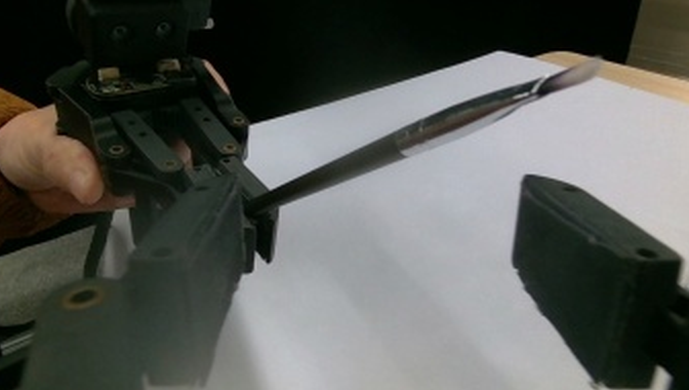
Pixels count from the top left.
Which is more close to camera, the point at (11, 366) or the point at (302, 329)? point at (11, 366)
Depth to the point at (640, 25), please. Answer in millimetres. Leave out the unit. 1433
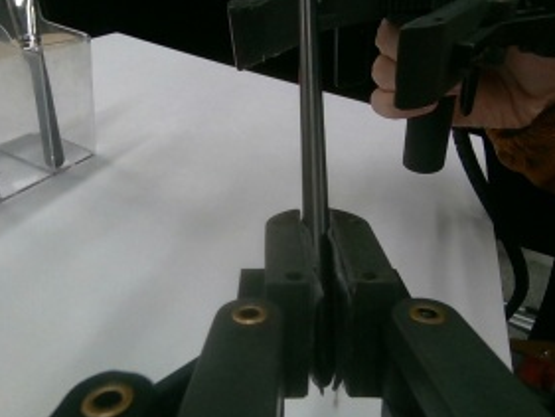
Which is more close to camera, the point at (160, 228) or the point at (113, 149)? point at (160, 228)
Depth to the point at (338, 374), please. Answer in millimetres. Leave out the unit. 85
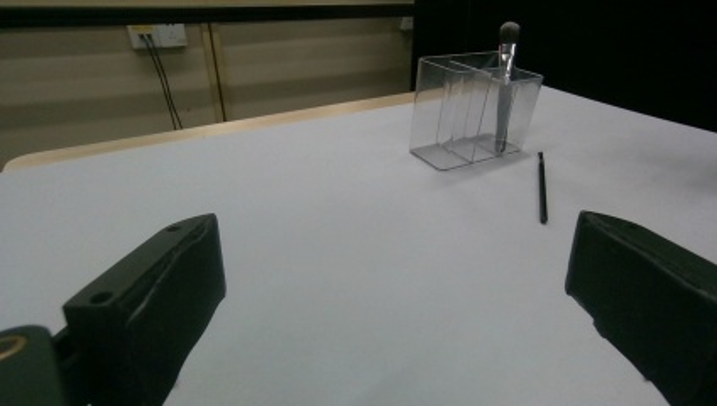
Which is more close to camera, the point at (43, 312) or the point at (149, 178)? point at (43, 312)
Depth to the point at (26, 208), please. Answer in millimetres. Leave out the unit. 294
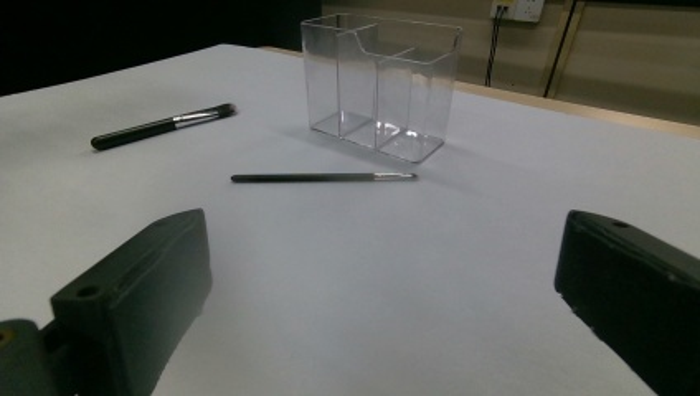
Which is more close to camera, the point at (681, 228) or the point at (420, 38)? point at (681, 228)
Depth to the point at (317, 83), please. Answer in millimetres. Leave out the unit. 329
